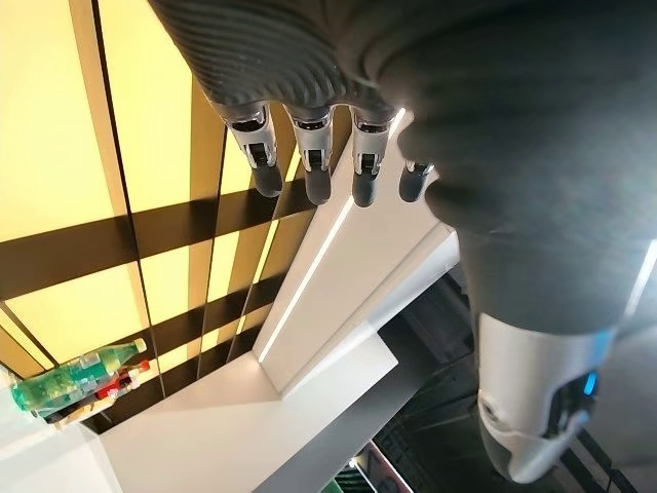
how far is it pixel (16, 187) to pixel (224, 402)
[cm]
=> approx. 109.8 cm
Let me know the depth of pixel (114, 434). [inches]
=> approx. 43.7 in
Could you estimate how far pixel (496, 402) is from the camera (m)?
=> approx. 0.105 m
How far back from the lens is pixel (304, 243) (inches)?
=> approx. 40.3 in
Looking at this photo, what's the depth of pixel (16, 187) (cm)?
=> approx. 46.7 cm
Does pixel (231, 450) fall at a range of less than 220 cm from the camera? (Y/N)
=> Y
